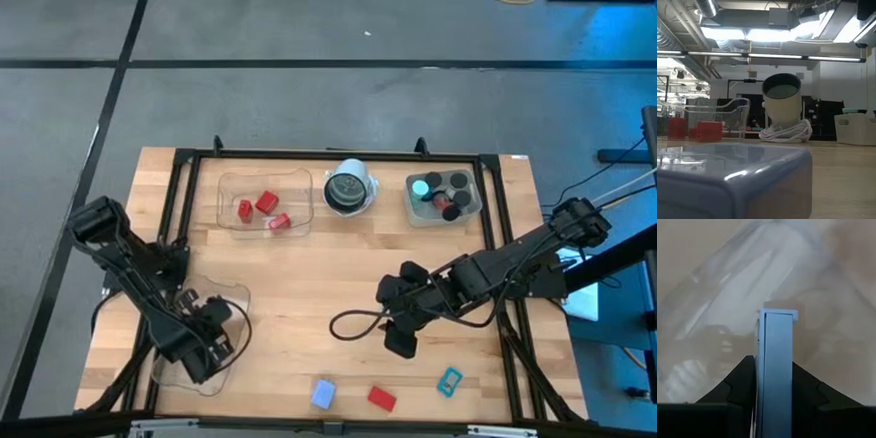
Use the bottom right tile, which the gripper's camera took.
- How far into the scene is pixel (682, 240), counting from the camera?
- roughly 132 millimetres
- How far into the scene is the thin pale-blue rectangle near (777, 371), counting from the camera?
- roughly 77 millimetres
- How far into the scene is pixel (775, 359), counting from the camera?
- roughly 78 millimetres
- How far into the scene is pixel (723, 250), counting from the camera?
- roughly 131 millimetres
